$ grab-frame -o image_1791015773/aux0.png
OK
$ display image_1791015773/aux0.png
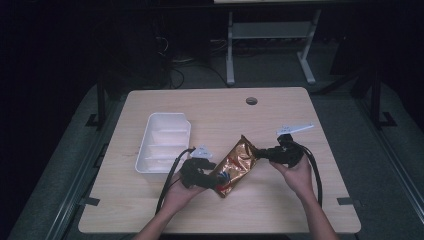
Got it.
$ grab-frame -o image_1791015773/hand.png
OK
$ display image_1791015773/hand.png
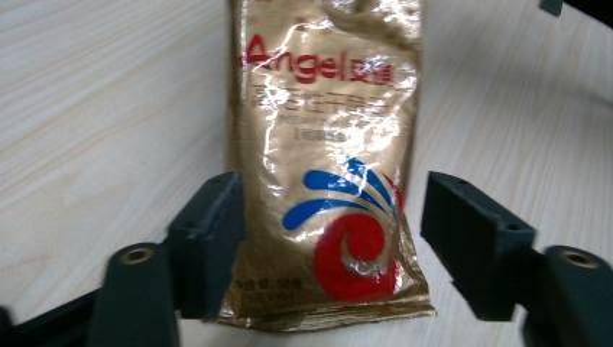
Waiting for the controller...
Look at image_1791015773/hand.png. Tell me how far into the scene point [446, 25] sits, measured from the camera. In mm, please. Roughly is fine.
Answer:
267 millimetres
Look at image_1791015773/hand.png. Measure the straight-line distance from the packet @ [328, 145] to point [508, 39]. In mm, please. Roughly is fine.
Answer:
253 millimetres
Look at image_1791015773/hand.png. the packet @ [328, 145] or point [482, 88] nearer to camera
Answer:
the packet @ [328, 145]
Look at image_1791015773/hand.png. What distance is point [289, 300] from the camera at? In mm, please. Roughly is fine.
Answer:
120 millimetres
